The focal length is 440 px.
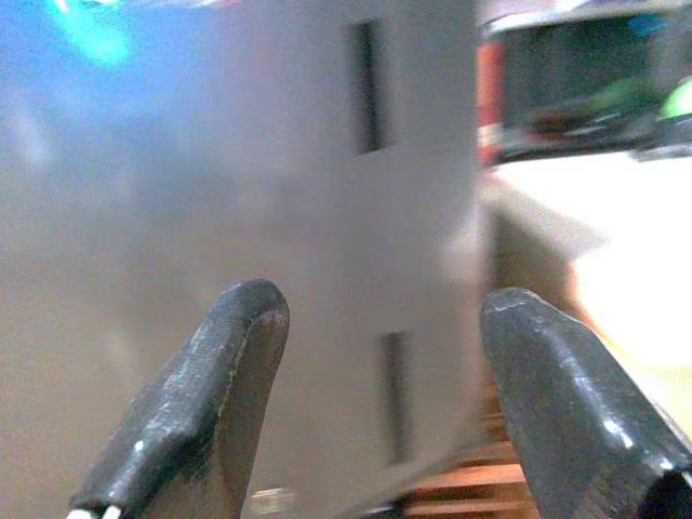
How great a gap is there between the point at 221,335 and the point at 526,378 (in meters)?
0.05

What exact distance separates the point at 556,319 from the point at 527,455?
0.084 feet

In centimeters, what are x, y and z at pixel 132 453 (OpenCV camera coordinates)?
(-2.7, 2.4, 5.4)

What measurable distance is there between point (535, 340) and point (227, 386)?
51 millimetres

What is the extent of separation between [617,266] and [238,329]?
37.6 cm

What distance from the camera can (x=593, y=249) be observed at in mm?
402

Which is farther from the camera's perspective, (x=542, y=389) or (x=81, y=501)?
(x=542, y=389)

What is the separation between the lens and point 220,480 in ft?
0.21

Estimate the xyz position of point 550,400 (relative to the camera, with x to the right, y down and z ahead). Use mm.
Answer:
(32, 22, 69)

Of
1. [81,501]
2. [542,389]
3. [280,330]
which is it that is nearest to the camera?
[81,501]

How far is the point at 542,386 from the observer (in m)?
0.07

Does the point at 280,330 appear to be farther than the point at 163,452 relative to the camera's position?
Yes

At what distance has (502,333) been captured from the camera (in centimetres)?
9.2

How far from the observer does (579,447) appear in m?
0.06

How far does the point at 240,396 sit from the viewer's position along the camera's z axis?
68mm

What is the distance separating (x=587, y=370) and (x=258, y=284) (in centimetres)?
6.2

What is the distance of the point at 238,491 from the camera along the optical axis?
0.233ft

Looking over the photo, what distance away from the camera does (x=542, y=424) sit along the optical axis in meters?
0.07

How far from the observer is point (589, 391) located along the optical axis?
6.1cm

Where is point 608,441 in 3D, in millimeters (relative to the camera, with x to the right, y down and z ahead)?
(33, 24, 56)

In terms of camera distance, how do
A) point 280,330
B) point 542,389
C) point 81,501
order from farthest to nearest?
point 280,330, point 542,389, point 81,501

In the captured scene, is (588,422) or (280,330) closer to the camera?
(588,422)
